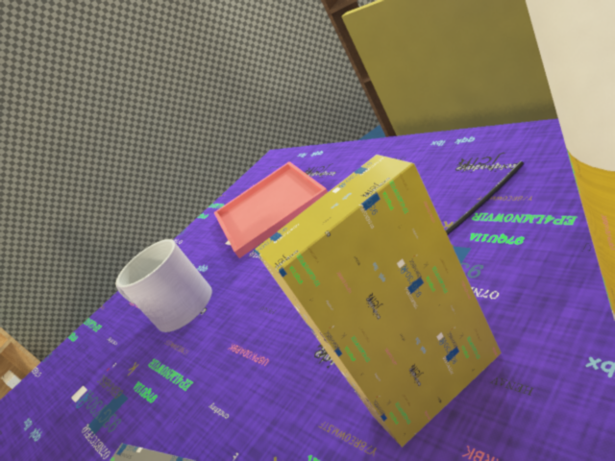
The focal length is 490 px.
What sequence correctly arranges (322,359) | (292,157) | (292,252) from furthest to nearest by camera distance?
1. (292,157)
2. (322,359)
3. (292,252)

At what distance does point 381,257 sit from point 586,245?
20.9 centimetres

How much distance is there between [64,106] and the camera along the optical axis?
2.58m

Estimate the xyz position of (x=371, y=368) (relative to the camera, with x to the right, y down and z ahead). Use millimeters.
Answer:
(39, 84, 302)

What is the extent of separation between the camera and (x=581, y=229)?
0.41m

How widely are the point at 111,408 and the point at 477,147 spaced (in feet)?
1.68

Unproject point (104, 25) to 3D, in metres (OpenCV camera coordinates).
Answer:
(-1.042, -1.052, 2.536)

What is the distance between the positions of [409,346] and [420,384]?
33 mm

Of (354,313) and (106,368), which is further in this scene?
(106,368)

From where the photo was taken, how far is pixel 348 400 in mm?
389

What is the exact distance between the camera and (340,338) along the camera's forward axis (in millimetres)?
286

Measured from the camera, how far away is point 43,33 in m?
2.45

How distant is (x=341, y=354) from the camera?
28.9cm

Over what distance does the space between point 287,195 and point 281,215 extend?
0.179 feet

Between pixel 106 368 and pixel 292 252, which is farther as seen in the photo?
pixel 106 368

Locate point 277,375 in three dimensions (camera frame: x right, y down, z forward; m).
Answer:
(-0.028, 0.132, 0.452)

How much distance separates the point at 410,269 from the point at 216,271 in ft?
1.39

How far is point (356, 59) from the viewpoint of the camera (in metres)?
1.66

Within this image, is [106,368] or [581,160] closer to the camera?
[581,160]

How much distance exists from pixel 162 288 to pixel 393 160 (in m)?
0.38

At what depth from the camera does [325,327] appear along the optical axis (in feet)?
0.92

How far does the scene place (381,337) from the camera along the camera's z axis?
299mm

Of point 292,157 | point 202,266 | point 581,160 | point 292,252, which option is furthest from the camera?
point 292,157
